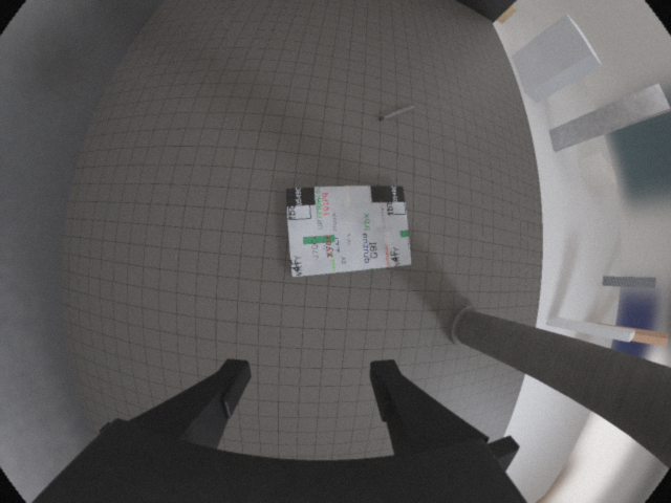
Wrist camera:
the book located at x=346, y=228 distance from point x=114, y=157: 48 cm
point x=71, y=167 depth from viewpoint: 29 cm
estimated depth of the pencil located at x=395, y=112: 44 cm
